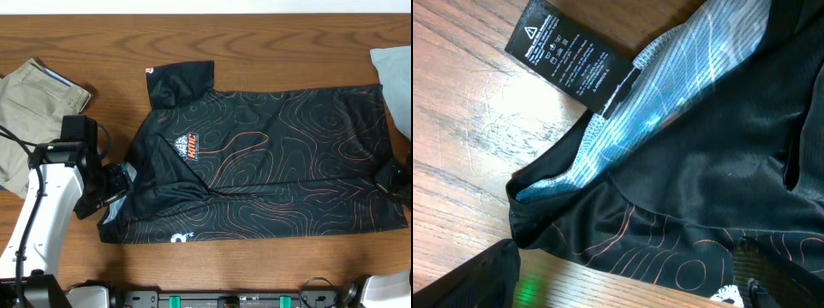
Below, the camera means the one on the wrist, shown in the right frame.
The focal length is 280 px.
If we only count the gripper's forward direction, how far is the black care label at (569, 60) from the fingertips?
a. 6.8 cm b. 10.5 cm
a
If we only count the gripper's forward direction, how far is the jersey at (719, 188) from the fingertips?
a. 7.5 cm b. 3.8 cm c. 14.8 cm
a
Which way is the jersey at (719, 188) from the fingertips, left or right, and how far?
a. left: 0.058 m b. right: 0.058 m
b
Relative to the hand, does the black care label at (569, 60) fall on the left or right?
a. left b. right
a
